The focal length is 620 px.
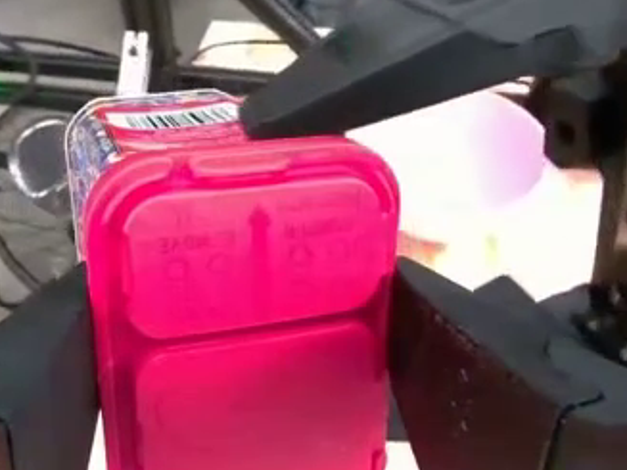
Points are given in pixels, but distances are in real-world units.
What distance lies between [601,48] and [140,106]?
0.246ft

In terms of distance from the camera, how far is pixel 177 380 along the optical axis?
3.48 inches

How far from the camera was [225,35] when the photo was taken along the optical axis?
2.298ft

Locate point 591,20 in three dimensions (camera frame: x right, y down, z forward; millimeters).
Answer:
(39, -31, 97)

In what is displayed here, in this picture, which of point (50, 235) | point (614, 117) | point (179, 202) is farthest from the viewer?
point (50, 235)

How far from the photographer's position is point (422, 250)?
52.6 centimetres

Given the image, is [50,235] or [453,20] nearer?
[453,20]

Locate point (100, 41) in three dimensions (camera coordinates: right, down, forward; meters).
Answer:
(-0.766, -0.702, 2.131)

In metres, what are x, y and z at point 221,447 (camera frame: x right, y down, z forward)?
(-0.014, 0.032, 0.095)

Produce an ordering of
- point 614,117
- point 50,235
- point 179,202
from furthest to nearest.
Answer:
point 50,235
point 614,117
point 179,202

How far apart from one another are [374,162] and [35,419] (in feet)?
0.183

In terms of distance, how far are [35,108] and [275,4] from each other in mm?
308

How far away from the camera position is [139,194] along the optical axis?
7.9 centimetres

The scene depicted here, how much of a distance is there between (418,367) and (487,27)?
5.1 cm

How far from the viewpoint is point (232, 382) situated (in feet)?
0.302

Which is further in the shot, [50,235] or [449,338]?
[50,235]

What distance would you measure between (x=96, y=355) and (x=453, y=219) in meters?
0.404

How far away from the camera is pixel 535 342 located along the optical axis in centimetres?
8.5

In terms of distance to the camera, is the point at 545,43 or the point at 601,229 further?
the point at 601,229

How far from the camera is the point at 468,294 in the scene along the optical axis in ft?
0.333

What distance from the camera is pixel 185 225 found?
0.082 meters

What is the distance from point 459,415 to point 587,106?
8.7 cm

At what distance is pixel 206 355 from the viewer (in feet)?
0.292
